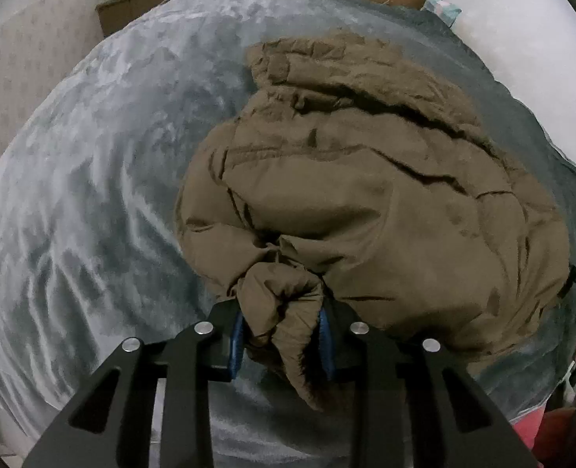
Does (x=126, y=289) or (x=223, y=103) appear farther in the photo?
(x=223, y=103)

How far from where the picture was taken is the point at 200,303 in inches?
6.34

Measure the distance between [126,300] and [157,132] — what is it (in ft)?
0.629

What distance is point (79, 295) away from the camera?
5.64 inches

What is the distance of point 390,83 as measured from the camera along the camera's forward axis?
251 millimetres

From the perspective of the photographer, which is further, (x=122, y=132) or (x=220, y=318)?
(x=122, y=132)

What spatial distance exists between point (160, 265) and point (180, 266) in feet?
0.053

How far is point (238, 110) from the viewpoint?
0.269 m

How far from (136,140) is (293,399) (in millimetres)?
297

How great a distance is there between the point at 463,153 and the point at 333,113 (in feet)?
0.588

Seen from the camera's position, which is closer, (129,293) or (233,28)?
(129,293)

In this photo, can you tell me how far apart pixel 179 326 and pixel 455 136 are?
39.6cm

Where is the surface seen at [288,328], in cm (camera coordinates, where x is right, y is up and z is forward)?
(0.1, -3.8, 9.2)

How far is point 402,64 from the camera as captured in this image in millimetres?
281

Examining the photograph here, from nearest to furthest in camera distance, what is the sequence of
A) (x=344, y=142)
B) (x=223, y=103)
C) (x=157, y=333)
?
1. (x=157, y=333)
2. (x=344, y=142)
3. (x=223, y=103)

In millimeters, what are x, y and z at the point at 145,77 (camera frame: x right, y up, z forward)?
(-239, 265, 295)

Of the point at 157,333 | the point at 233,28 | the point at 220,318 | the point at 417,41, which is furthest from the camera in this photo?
the point at 417,41

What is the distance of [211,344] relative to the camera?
73 millimetres

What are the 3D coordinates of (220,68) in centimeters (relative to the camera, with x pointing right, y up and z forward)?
(-10.7, 27.1, 31.8)

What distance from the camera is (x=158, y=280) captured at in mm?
164

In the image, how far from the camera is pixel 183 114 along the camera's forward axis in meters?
0.258

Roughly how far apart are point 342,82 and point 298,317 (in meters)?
0.265

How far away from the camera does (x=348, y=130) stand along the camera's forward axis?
0.749 feet
